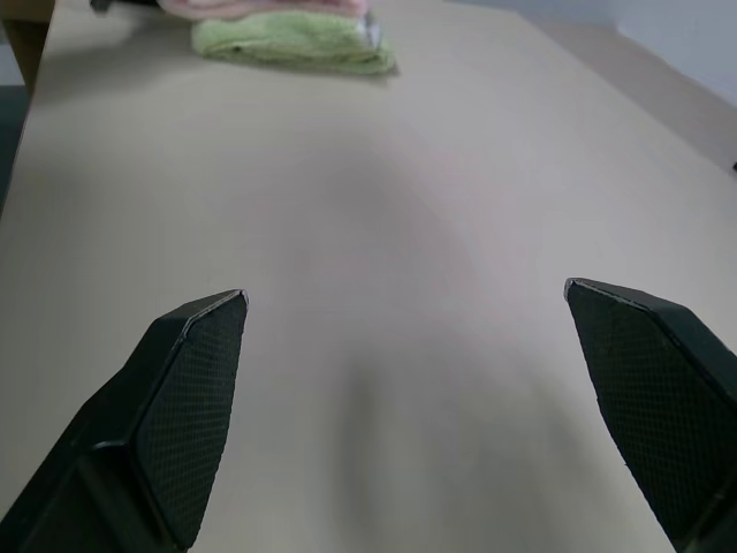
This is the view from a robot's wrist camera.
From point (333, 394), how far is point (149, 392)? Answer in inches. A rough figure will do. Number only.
5

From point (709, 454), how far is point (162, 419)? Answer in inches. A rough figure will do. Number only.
3

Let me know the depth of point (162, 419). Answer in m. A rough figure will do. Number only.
0.06

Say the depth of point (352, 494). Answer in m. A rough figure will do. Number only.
0.15

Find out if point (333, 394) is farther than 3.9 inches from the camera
yep

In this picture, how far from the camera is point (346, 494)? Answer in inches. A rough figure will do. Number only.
6

